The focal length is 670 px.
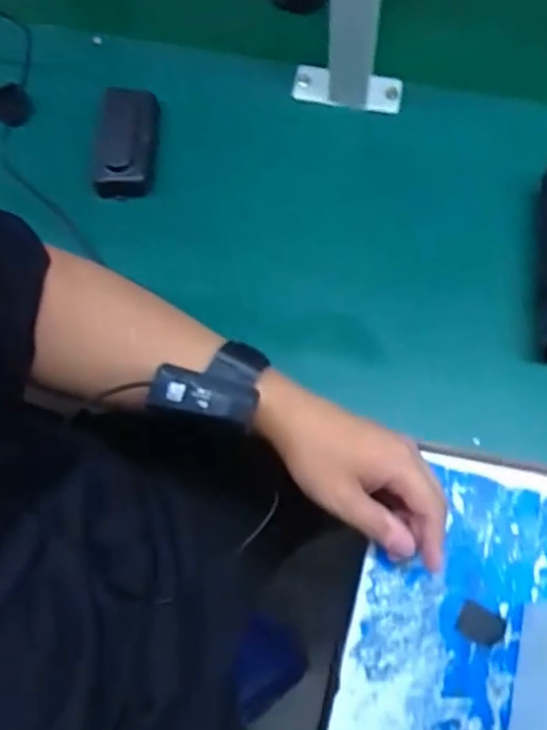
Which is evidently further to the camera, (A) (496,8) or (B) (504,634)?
(A) (496,8)

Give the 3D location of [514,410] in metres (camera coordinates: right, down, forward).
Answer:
(0.192, 0.036, 0.519)

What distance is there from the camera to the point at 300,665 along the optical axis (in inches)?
44.40

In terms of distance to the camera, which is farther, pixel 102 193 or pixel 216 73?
pixel 216 73

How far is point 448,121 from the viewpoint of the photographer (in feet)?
1.972

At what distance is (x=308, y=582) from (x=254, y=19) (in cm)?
74.1

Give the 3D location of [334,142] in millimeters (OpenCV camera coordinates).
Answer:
(58, -209, 619)

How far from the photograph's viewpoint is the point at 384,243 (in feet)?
1.971

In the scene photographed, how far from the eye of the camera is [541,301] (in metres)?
0.536

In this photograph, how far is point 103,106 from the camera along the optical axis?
23.97 inches

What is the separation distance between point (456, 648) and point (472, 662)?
0.57 inches

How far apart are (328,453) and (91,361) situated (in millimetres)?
175

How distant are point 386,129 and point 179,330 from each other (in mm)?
291

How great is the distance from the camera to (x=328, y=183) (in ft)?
2.023

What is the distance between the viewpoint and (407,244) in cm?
59.8

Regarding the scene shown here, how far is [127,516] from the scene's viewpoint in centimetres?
51.6

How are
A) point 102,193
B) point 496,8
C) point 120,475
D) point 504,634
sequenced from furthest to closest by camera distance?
point 496,8 → point 102,193 → point 120,475 → point 504,634

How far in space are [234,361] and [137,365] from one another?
0.219 feet

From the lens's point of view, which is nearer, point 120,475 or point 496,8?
point 120,475

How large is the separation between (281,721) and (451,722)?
0.722 m

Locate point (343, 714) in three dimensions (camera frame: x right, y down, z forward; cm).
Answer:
(4.8, 24.0, 45.9)

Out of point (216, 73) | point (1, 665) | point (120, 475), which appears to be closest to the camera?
point (1, 665)

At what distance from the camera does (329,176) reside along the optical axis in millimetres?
617
